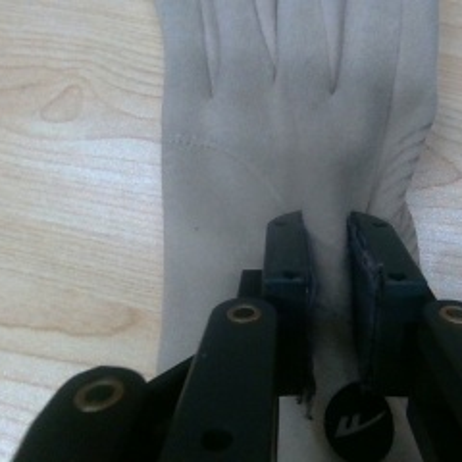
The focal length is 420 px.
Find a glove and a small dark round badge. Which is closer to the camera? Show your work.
Glove: at (301, 83), depth: about 11.6 cm
Small dark round badge: at (360, 430), depth: about 8.2 cm
Compare the depths: 8.2 < 11.6
Closer to the camera: small dark round badge
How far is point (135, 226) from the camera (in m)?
0.120
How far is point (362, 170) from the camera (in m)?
0.104
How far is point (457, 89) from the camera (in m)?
0.132
